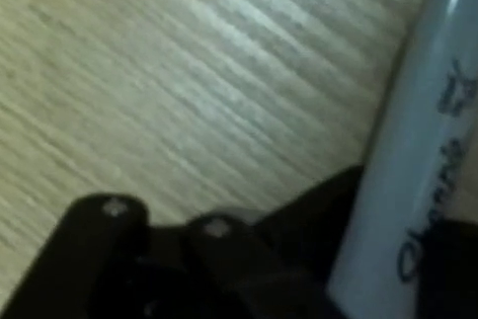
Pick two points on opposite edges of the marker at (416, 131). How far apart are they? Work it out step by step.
Physical size ≈ 1.8 cm
Endpoints: (379, 120), (467, 147)
Apparent size = √((467 − 379)² + (147 − 120)²) = 92 px
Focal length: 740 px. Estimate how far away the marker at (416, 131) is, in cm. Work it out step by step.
Distance from the camera = focal length × physical size / apparent size = 740 × 1.8 / 92 = 14.5 cm
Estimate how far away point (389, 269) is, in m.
0.14
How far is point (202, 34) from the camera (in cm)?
17.0
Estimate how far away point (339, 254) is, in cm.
14.5
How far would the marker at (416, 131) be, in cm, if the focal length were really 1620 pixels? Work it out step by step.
Distance from the camera = focal length × physical size / apparent size = 1620 × 1.8 / 92 = 31.7 cm
